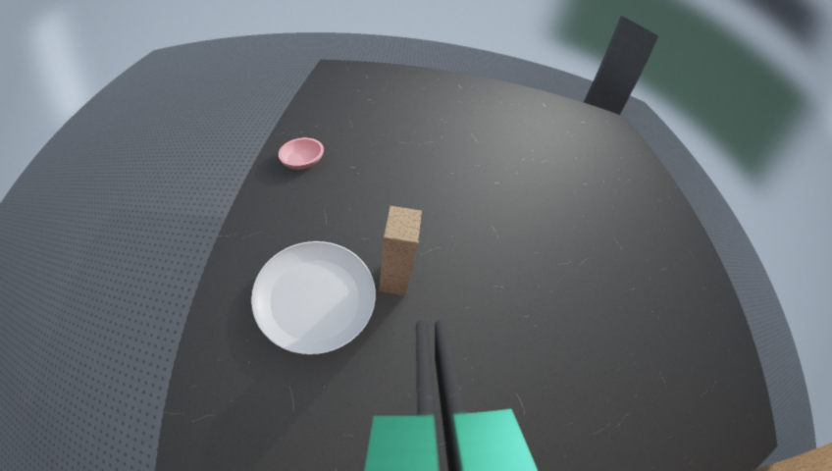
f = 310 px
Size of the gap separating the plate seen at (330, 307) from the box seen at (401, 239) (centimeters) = 0.7
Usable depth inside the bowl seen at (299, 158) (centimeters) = 1.8
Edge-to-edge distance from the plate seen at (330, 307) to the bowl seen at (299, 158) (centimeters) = 17.1
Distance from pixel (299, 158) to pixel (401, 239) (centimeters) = 34.5
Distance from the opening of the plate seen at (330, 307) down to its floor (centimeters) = 1.6
